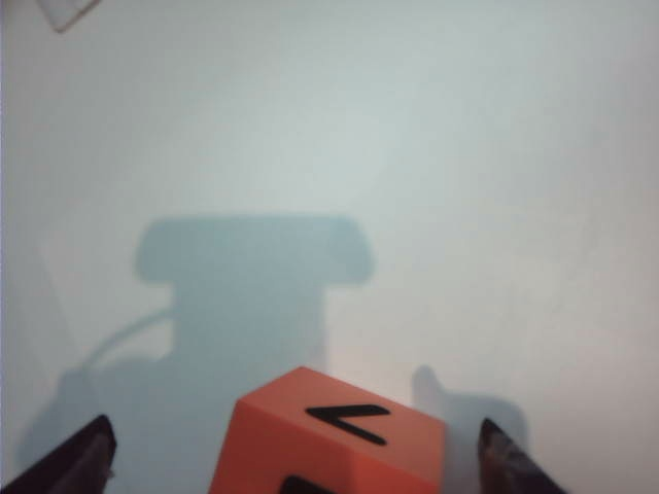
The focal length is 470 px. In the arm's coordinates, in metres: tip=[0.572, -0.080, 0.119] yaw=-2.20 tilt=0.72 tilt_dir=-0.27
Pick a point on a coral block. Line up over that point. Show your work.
Coral block: pixel (330, 437)
Spot straight below the gripper: (317, 420)
Error right in the image ≈ 0.005 m
Error up in the image ≈ -0.003 m
Image right, in the arm's axes = (cos(yaw), sin(yaw)) = (cos(-2.20), sin(-2.20)) = (-0.589, -0.808)
Image up, in the arm's axes = (-sin(yaw), cos(yaw)) = (0.808, -0.589)
Move = error right · image right + error up · image up = 0.005 · (-0.589, -0.808) + (-0.003) · (0.808, -0.589) = (-0.005, -0.002) m
Goal = tip + move = (0.572, -0.080) + (-0.005, -0.002) = (0.567, -0.082) m
Length of the move = √((-0.005)² + (-0.002)²) = 0.005 m
Already lined up (within 0.02 m)? 0.005 < 0.02, so yes
